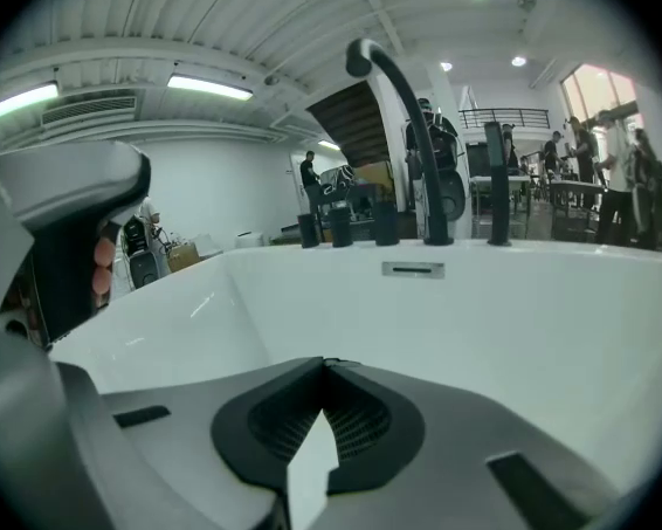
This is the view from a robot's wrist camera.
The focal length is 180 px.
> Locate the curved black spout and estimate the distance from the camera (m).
(419, 116), 0.22 m
